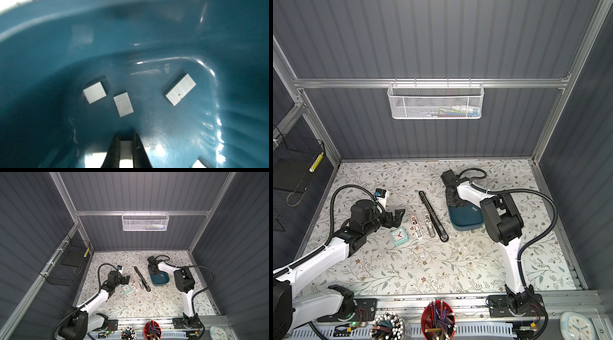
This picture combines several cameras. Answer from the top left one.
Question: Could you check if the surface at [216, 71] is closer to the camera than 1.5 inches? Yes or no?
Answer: No.

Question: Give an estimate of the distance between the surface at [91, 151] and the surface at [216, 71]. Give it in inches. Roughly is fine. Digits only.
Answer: 5

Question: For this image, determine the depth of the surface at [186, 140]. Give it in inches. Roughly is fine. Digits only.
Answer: 4

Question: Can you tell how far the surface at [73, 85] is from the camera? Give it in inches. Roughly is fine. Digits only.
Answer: 3

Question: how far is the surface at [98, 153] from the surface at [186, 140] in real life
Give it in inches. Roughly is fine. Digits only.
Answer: 3

